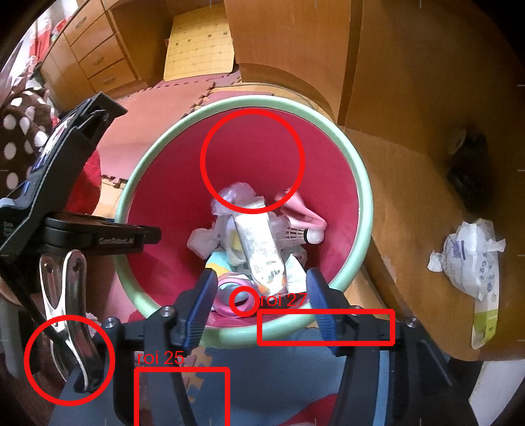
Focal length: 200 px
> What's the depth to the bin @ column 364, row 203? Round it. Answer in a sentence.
From the viewpoint of this photo, the bin @ column 364, row 203 is 15 centimetres away.
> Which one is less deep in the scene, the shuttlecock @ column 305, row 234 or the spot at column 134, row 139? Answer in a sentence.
Of the spot at column 134, row 139 and the shuttlecock @ column 305, row 234, the one nearer the lens is the shuttlecock @ column 305, row 234.
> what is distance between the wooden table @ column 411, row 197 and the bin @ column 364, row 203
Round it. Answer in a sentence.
The real-world distance between the wooden table @ column 411, row 197 and the bin @ column 364, row 203 is approximately 22 centimetres.
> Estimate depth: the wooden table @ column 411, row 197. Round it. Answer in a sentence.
Measured from the camera, the wooden table @ column 411, row 197 is 28 centimetres away.
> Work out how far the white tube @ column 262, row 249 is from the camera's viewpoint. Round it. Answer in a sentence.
The scene depth at the white tube @ column 262, row 249 is 20 centimetres.
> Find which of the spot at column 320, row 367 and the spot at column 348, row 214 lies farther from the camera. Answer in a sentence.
Of the spot at column 320, row 367 and the spot at column 348, row 214, the one farther from the camera is the spot at column 320, row 367.
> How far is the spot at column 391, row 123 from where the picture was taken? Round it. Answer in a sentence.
From where the picture was taken, the spot at column 391, row 123 is about 29 centimetres away.
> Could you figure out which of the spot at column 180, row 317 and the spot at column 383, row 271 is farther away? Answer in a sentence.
Comparing the spot at column 180, row 317 with the spot at column 383, row 271, the object at greater depth is the spot at column 383, row 271.
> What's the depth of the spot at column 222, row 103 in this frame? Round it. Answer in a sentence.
Relative to the camera, the spot at column 222, row 103 sits at a depth of 21 centimetres.
